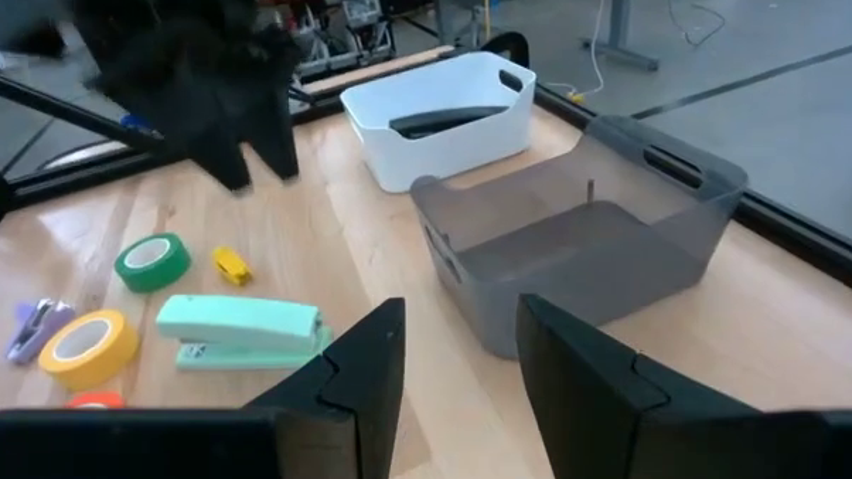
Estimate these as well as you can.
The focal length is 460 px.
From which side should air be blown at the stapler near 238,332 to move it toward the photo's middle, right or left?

Left.

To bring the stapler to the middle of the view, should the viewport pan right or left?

Left.

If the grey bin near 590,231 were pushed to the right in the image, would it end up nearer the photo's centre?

No.

